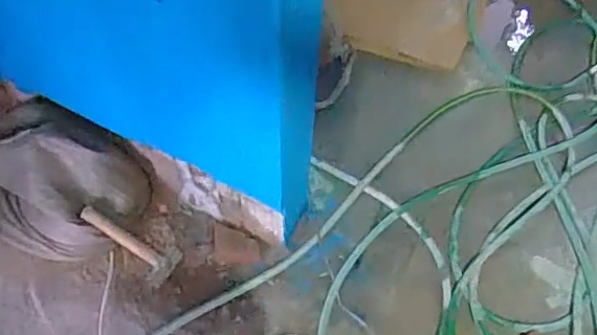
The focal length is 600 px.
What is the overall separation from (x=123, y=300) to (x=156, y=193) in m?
0.27

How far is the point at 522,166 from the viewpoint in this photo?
5.447 ft

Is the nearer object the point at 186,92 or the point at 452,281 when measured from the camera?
the point at 186,92

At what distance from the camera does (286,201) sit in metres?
1.33

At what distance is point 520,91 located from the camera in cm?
189.8

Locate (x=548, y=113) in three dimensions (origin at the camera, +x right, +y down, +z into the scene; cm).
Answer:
(74.2, -16.0, 179.1)

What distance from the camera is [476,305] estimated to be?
4.696 ft

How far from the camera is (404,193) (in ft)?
5.22

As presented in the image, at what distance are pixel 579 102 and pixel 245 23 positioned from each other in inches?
46.02

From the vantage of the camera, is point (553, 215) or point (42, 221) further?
point (553, 215)

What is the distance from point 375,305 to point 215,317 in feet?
1.24

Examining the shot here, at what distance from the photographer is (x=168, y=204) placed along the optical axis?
1.48 m

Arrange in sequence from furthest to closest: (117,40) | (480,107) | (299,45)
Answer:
(480,107)
(117,40)
(299,45)

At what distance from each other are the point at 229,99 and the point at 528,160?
0.89m

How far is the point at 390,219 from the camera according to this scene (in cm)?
154.1

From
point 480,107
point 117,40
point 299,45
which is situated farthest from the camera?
point 480,107

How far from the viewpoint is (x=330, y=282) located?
1.45 m

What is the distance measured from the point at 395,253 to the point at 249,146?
1.536ft

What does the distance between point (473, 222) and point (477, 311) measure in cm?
23.2

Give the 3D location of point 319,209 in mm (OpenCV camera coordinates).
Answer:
(56, 111, 1575)

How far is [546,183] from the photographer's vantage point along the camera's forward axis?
1611 mm

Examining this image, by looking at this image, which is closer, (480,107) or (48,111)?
(48,111)

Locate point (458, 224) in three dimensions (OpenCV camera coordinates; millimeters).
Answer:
(407, 145, 1538)
